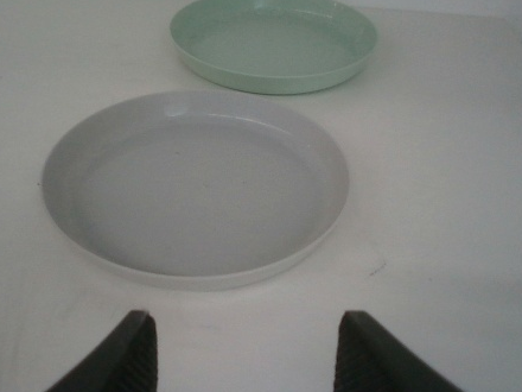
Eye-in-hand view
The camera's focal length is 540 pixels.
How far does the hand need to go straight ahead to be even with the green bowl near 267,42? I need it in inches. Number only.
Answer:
16.9
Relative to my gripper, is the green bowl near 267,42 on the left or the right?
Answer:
right
